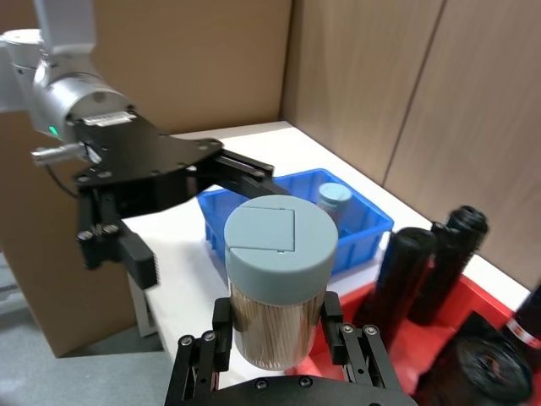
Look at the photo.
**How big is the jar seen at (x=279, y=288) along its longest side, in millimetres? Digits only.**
79

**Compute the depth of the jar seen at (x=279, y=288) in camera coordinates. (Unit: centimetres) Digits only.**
12.1

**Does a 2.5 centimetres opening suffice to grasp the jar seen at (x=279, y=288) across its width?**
Nope

